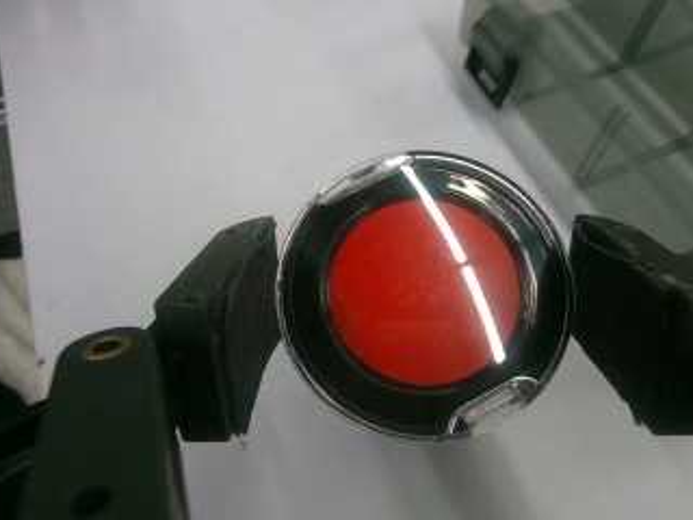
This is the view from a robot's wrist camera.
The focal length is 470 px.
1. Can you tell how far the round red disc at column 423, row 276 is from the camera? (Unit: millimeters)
Somewhere near 89 millimeters.
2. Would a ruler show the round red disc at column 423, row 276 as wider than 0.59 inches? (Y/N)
Y
